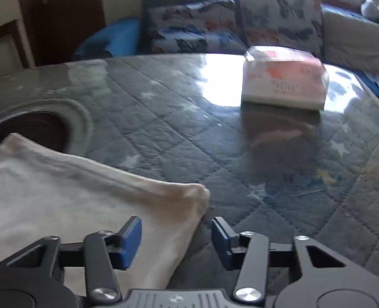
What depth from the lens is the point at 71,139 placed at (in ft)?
0.921

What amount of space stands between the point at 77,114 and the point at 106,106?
4.5 cm

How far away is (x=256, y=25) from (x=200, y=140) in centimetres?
156.2

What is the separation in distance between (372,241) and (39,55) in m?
2.706

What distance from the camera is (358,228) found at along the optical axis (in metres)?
0.172

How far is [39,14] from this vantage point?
1.841 meters

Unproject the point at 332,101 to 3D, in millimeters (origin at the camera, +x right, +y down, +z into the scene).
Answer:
(223, -83, 332)

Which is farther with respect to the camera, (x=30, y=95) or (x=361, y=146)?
(x=30, y=95)

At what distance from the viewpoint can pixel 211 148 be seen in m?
0.256

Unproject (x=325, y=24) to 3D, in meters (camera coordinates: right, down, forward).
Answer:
(0.999, -0.950, 1.417)

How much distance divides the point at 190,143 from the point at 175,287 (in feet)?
0.509

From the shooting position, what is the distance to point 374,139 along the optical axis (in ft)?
0.865

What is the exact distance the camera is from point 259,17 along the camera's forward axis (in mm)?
1454

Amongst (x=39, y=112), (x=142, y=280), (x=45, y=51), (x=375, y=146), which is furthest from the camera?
(x=45, y=51)

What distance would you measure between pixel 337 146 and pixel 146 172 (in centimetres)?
22.1

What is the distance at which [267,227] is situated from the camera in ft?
0.598

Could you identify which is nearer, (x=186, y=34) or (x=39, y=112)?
(x=39, y=112)

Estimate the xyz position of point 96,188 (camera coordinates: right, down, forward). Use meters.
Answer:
(-0.085, 0.031, 0.213)

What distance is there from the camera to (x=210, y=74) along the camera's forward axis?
15.73 inches

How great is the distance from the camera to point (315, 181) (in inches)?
8.49

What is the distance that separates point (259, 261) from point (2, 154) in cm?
33.5

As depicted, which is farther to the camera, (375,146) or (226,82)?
(226,82)

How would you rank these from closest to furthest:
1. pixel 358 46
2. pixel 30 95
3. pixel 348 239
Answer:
pixel 348 239
pixel 30 95
pixel 358 46
